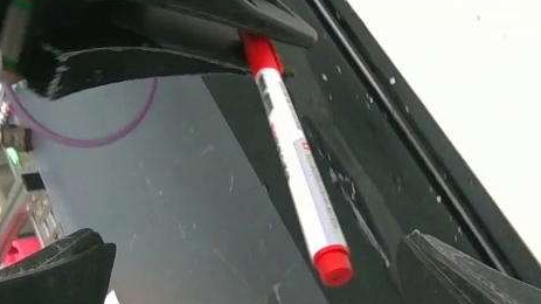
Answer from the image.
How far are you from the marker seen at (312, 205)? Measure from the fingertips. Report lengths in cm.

approximately 2 centimetres

